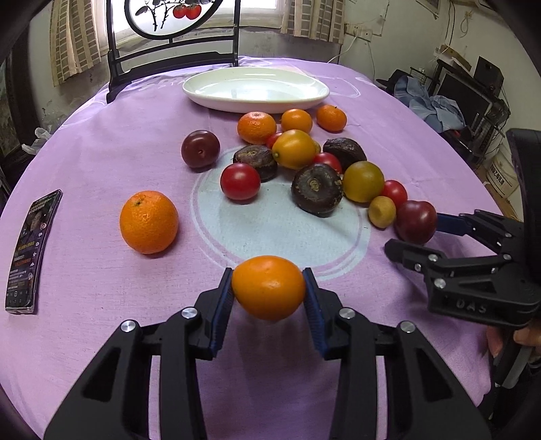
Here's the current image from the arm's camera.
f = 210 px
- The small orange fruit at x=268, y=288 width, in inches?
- 1.4in
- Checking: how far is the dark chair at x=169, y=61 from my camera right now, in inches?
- 15.0in
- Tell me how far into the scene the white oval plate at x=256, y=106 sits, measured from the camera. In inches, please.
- 9.2in
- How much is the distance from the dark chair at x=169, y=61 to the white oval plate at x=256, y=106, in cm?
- 40.4cm
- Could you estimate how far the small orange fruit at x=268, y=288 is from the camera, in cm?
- 9.6cm
